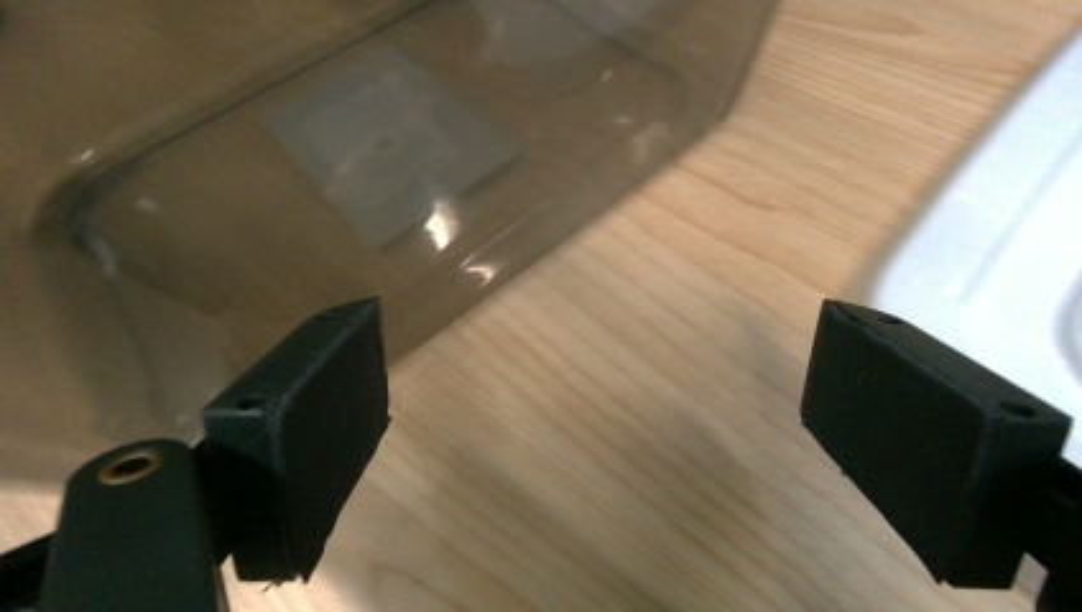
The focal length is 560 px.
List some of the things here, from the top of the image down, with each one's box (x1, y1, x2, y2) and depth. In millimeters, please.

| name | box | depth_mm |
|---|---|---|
| clear plastic container | [38, 0, 776, 439] | 166 |
| white plate | [868, 33, 1082, 421] | 126 |

